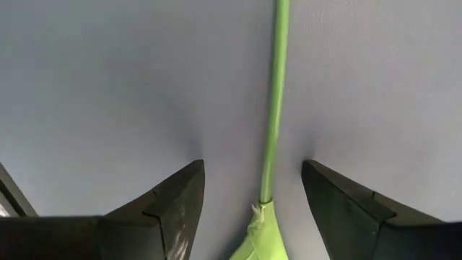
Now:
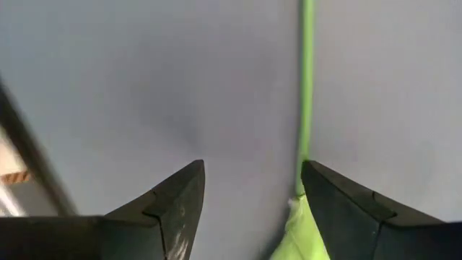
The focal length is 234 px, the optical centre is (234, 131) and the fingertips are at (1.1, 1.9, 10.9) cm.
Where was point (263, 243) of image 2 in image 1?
[224, 244]
